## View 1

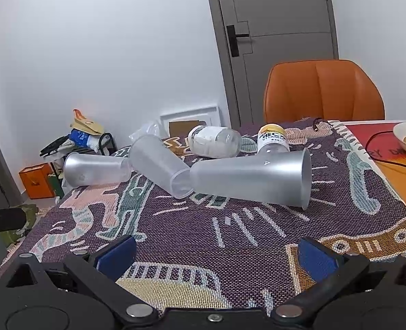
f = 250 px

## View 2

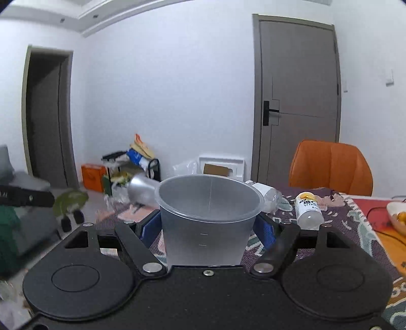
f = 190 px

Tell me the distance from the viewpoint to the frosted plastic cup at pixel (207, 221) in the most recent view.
Estimated at 10 centimeters.
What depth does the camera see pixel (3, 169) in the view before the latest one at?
Somewhere near 202 centimeters.
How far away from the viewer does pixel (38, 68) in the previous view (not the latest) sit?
I'd say 175 centimeters.
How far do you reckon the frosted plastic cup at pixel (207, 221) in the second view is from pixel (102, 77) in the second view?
My estimate is 249 centimeters.
